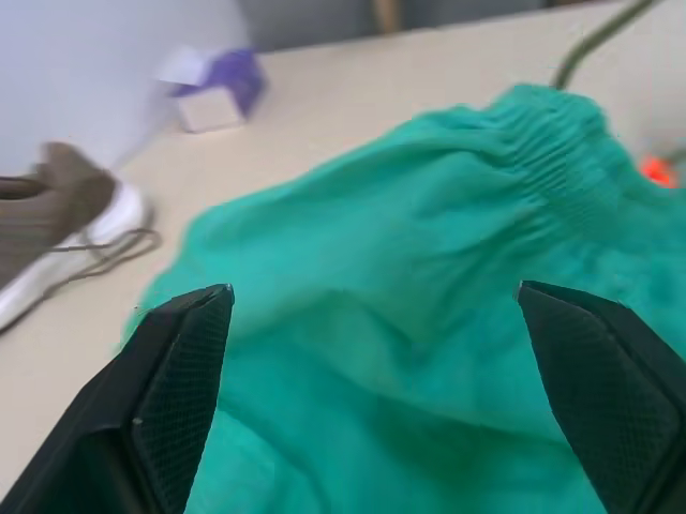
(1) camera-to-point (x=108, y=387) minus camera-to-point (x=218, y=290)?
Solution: -1.4in
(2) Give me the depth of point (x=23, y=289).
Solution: 15.7in
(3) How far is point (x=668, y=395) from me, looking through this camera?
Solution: 2.3in
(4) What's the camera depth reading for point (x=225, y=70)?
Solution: 24.3in
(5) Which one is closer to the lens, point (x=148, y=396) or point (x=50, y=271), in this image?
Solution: point (x=148, y=396)
